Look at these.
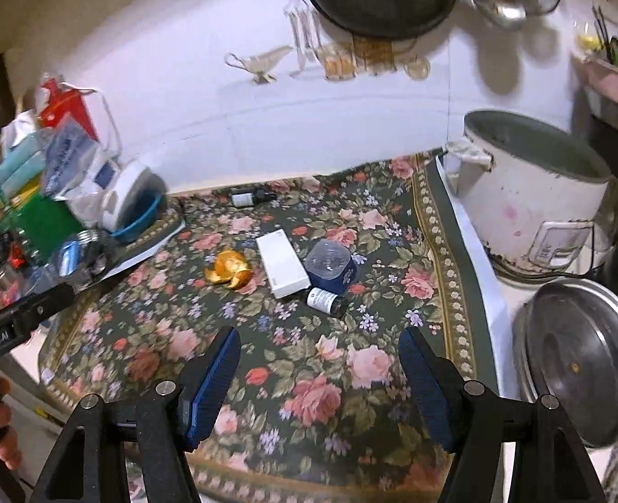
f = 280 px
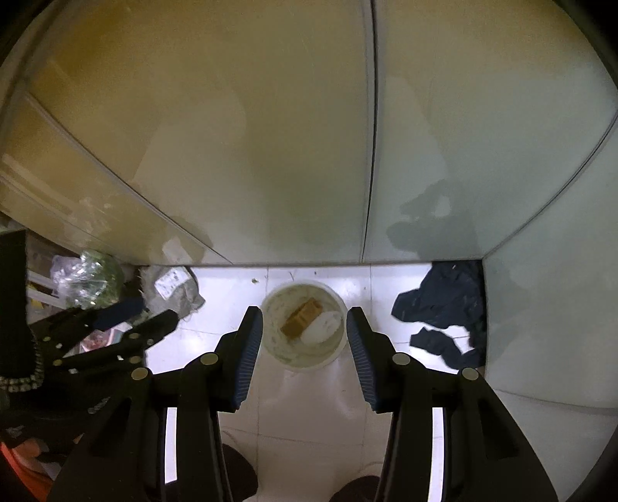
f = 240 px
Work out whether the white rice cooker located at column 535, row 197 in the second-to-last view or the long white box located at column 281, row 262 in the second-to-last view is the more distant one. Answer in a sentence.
Ranking the white rice cooker located at column 535, row 197 in the second-to-last view and the long white box located at column 281, row 262 in the second-to-last view by depth, the farther comes out as the long white box.
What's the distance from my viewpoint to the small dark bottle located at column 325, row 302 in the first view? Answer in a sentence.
The z-distance from the camera to the small dark bottle located at column 325, row 302 in the first view is 35.1 cm.
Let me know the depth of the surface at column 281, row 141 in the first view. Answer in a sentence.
The surface at column 281, row 141 in the first view is at a depth of 53.7 cm.
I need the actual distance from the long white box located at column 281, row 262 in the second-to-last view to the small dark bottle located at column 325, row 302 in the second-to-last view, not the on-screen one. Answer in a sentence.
In the real scene, the long white box located at column 281, row 262 in the second-to-last view and the small dark bottle located at column 325, row 302 in the second-to-last view are separated by 8.8 cm, point to point.
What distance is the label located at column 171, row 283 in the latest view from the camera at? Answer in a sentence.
The image puts the label located at column 171, row 283 in the latest view at a depth of 66.2 cm.
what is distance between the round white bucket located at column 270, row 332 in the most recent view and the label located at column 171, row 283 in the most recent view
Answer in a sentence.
The distance of the round white bucket located at column 270, row 332 in the most recent view from the label located at column 171, row 283 in the most recent view is about 38.5 cm.
